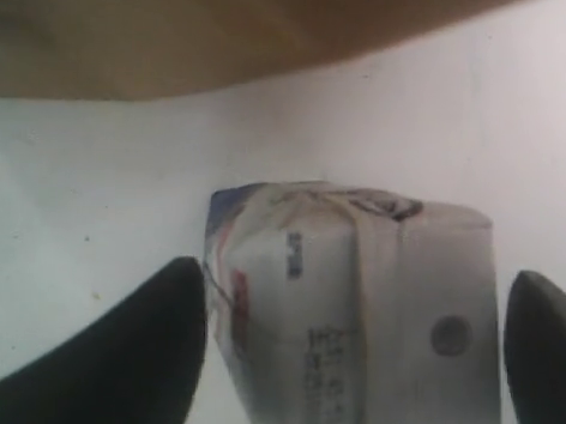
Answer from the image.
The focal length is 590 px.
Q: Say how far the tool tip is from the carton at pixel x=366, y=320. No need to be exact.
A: Roughly 3 centimeters
